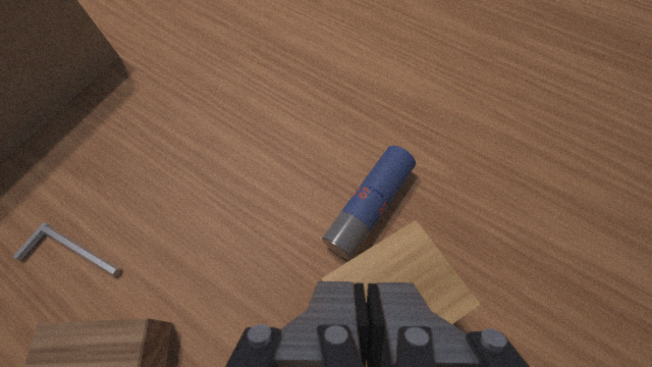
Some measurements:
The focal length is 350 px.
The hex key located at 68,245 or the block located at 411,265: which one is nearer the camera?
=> The block
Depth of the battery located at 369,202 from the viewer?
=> 137 millimeters
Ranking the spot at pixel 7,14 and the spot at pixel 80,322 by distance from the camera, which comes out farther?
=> The spot at pixel 7,14
